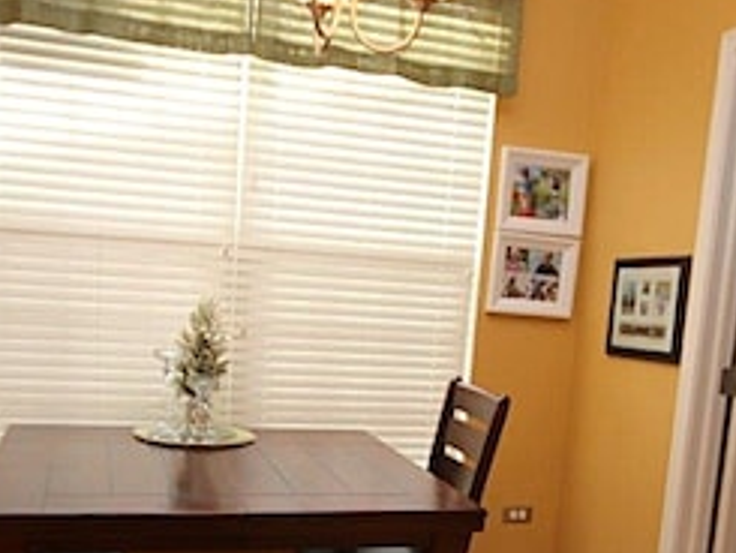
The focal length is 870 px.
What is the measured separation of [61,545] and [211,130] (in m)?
1.63

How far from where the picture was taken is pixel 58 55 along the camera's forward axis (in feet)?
9.69

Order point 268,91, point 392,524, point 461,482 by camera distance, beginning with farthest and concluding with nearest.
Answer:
point 268,91 > point 461,482 > point 392,524

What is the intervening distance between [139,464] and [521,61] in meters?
2.04

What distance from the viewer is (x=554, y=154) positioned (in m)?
3.42

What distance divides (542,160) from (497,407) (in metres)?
1.28

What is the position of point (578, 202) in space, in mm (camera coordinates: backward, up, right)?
(-3450, 265, 813)

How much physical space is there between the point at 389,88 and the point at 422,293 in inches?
29.4

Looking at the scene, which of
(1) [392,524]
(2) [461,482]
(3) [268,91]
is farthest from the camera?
(3) [268,91]

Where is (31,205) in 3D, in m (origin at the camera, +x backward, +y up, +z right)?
(-2.93, 0.22, -1.12)

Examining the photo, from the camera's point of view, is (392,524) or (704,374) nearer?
(392,524)

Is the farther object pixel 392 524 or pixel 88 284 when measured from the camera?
pixel 88 284

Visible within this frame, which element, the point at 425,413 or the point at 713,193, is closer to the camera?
the point at 713,193

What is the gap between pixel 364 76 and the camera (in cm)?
324

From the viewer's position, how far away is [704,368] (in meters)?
2.78

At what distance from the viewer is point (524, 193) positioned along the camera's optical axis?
3387 mm

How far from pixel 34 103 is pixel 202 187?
1.95 feet

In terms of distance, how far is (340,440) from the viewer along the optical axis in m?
2.96

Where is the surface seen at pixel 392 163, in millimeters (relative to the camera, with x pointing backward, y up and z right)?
(-3277, 393, 87)

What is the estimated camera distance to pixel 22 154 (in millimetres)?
2922

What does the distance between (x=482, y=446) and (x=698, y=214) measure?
1.08 metres

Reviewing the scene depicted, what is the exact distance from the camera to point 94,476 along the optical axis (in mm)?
2245

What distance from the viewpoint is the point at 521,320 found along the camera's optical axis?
3.41 meters
